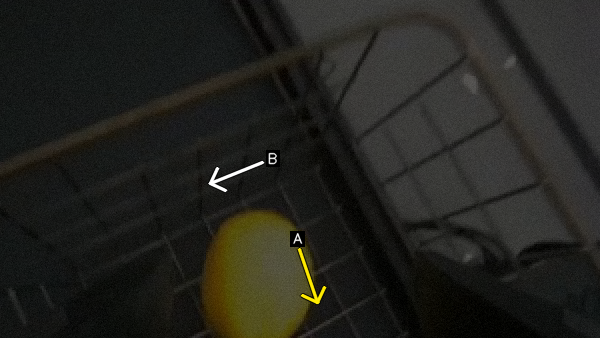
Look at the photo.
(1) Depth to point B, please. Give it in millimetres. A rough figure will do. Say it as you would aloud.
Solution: two hundred seventy-six millimetres
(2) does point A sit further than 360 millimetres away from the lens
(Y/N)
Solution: N
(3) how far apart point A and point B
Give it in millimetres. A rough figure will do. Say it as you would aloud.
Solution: ninety-six millimetres
